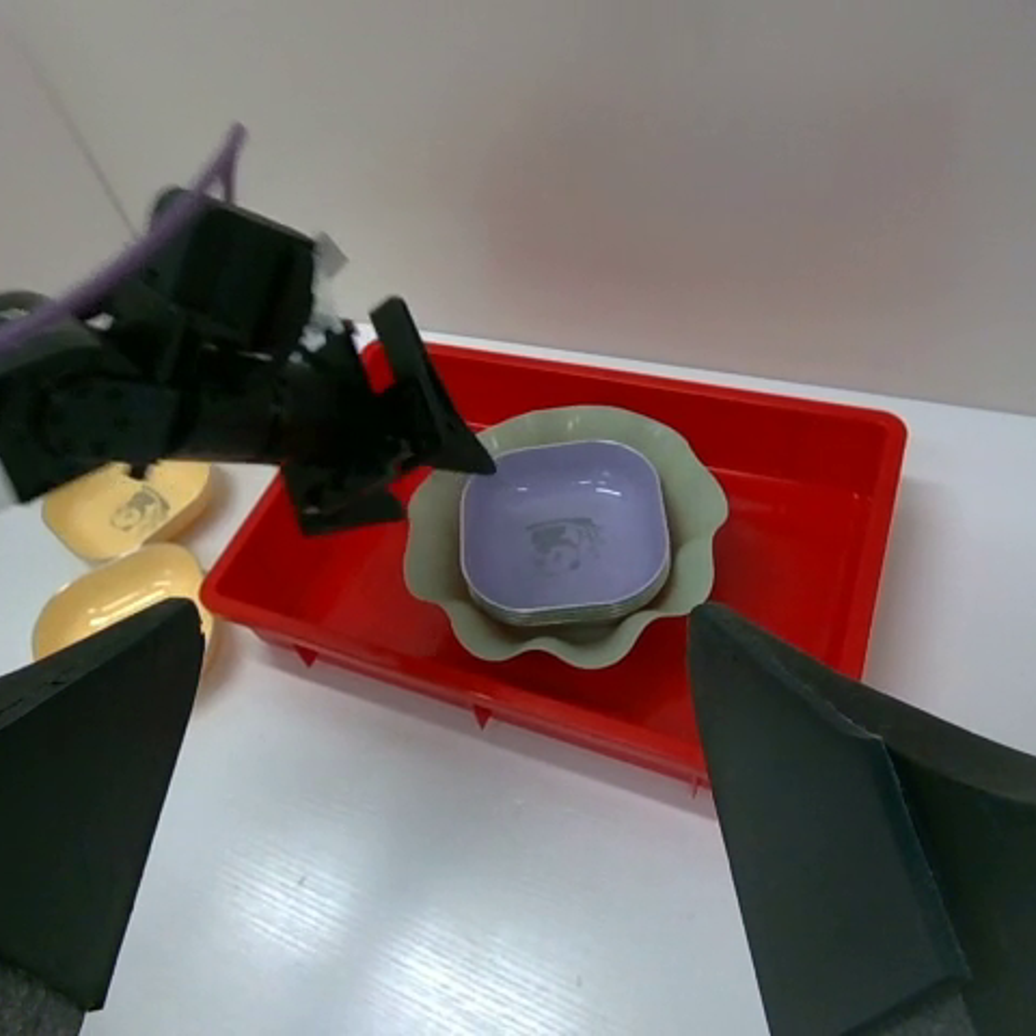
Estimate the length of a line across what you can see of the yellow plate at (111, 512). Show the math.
Physical size ≈ 15.3 cm
Opposite edges: (55, 532), (214, 474)
Size in the image = √((214 − 55)² + (532 − 474)²) = 169 px
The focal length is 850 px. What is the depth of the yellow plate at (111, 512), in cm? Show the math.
Depth = focal length × physical size / size in the image = 850 × 15.3 / 169 = 77.0 cm
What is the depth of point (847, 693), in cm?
9.9
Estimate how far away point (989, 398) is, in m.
0.664
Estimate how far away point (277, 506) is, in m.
0.653
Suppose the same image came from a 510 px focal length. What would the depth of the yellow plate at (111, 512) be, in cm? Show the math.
Depth = focal length × physical size / size in the image = 510 × 15.3 / 169 = 46.2 cm
